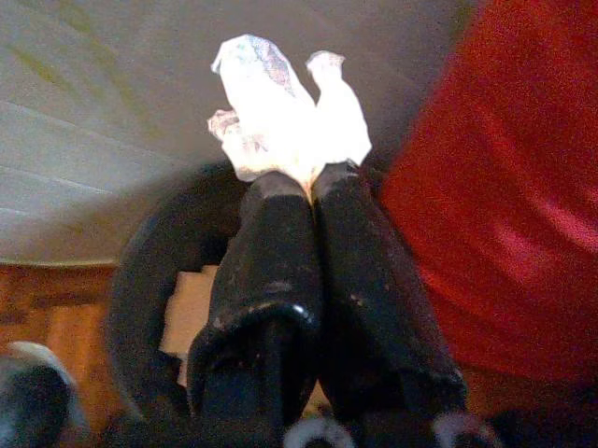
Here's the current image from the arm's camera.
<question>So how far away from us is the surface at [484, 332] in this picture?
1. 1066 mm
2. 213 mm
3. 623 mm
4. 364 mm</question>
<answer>4</answer>
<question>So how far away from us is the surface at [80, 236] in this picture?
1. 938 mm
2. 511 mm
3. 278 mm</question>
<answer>2</answer>
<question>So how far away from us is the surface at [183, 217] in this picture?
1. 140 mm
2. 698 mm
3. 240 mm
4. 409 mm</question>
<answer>4</answer>
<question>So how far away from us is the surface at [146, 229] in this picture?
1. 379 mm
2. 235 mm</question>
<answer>1</answer>
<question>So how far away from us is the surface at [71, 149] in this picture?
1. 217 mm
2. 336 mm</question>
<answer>2</answer>
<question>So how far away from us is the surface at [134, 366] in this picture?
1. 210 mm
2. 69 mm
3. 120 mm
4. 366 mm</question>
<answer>4</answer>
